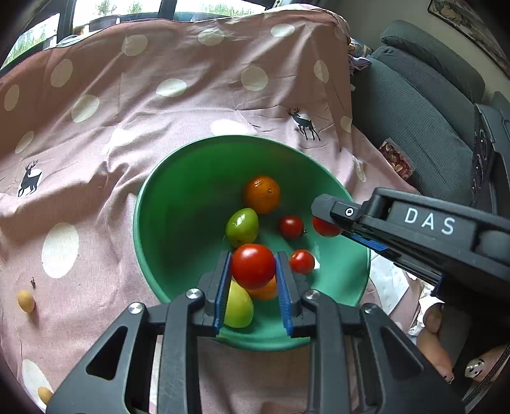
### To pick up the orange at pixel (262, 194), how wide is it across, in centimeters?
Approx. 4.1 cm

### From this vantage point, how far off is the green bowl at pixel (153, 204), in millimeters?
Approx. 145 mm

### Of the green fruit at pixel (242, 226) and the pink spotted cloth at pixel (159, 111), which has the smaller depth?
The green fruit

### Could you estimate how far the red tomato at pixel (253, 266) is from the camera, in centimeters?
Approx. 10.8 cm

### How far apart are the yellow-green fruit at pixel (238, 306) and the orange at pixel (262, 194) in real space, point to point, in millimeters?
Approx. 120 mm

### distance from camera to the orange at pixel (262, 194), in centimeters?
Approx. 21.5 cm

